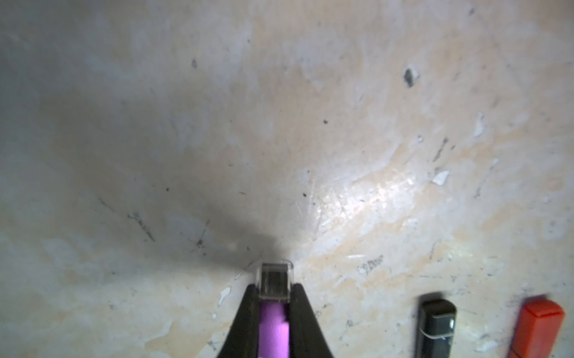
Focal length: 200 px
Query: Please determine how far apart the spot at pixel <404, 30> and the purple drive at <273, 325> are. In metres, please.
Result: 0.112 m
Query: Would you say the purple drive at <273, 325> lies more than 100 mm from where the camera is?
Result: no
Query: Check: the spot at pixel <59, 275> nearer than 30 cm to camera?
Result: yes
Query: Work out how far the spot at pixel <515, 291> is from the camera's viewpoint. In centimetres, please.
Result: 11.8 cm
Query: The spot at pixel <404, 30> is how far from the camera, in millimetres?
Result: 73 mm
